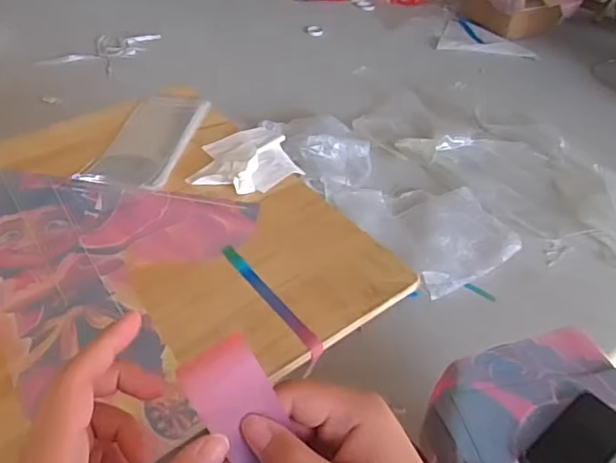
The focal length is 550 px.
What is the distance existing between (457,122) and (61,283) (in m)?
1.50

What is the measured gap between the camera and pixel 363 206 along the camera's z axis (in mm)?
1746

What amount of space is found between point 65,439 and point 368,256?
0.70 meters

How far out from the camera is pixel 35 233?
89.1 centimetres

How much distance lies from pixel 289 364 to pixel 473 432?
0.888 ft

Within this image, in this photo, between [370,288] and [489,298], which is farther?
[489,298]

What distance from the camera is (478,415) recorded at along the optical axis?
2.787 feet

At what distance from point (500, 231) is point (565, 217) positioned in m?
0.23

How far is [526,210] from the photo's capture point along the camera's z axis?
5.758 feet

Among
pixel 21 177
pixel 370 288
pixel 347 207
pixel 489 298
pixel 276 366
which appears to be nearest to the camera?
pixel 276 366

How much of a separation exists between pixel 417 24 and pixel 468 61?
0.910 feet

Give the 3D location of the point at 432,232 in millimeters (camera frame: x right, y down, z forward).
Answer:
(353, -5, 1661)

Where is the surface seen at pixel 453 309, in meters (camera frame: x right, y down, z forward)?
(0.371, 0.193, 1.518)

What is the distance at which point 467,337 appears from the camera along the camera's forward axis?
4.958 ft

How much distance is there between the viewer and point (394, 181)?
5.826ft

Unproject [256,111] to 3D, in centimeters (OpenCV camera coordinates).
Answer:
(-24.7, -57.5, 255.9)

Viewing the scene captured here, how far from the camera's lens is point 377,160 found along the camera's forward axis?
73.50 inches

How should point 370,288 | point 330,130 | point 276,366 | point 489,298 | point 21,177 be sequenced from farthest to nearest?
point 330,130
point 489,298
point 21,177
point 370,288
point 276,366

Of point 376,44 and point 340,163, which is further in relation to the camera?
point 376,44

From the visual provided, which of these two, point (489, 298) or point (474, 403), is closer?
point (474, 403)

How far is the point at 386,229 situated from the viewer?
170.8 centimetres

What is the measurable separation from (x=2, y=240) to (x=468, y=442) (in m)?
0.77

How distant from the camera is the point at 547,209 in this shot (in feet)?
5.71
